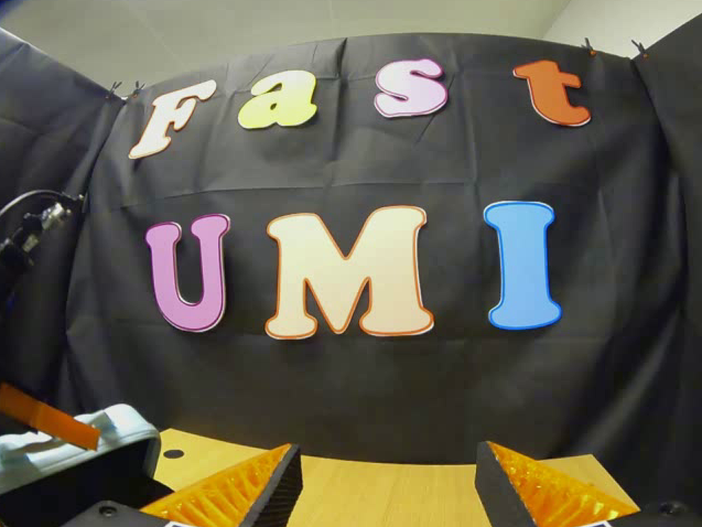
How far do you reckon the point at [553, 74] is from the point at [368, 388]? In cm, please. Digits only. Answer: 111.4
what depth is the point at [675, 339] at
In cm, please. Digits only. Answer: 58.7
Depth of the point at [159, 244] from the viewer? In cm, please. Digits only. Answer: 86.8
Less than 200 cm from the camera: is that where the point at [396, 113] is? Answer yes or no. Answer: yes
